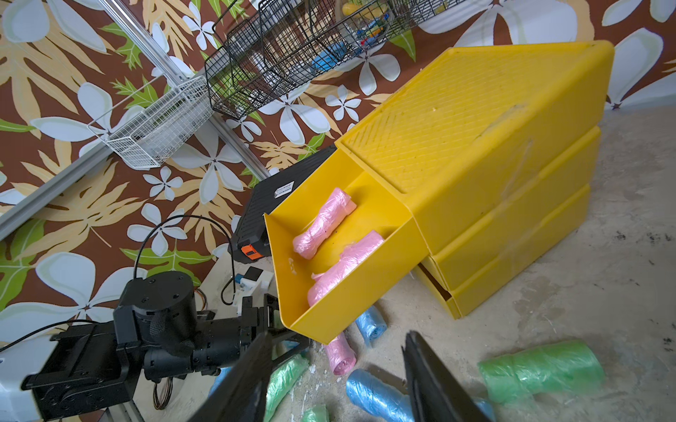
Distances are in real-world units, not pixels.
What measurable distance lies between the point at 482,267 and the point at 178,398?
638 mm

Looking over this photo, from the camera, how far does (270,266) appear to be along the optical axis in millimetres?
620

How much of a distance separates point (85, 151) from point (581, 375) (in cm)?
97.0

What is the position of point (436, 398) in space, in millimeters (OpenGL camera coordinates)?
(28, -50, -67)

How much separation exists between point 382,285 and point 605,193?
35.5 cm

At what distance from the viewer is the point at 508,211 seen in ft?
0.776

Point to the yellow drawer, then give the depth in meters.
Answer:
(343, 307), 0.220 meters

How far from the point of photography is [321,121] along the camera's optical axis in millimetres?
685

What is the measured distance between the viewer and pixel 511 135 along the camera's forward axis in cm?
19.1

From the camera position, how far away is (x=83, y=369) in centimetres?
24.3

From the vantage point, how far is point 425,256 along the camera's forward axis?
0.229 metres

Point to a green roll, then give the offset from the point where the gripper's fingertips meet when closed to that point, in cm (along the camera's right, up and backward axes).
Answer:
[541,365], offset (20.2, -9.3, -13.9)

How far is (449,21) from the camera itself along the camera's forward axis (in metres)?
0.413

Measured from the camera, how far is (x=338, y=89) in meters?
0.592

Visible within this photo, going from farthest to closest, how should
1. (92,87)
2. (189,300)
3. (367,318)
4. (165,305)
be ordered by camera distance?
(92,87)
(367,318)
(189,300)
(165,305)

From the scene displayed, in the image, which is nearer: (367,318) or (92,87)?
(367,318)

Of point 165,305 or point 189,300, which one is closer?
point 165,305

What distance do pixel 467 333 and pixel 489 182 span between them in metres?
0.206

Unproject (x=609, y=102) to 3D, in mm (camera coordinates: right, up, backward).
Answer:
(474, 175, -410)
